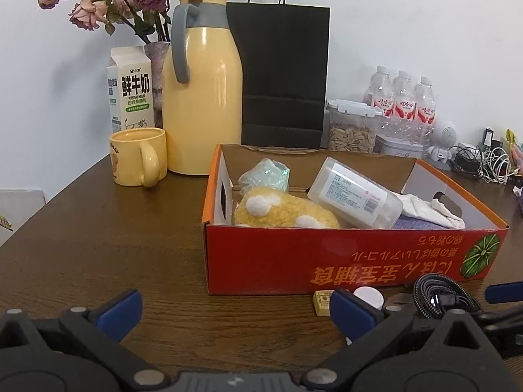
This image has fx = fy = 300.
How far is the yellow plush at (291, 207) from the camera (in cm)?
27.3
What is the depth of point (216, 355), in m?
0.19
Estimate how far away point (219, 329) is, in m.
0.22
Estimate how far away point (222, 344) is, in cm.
20.3
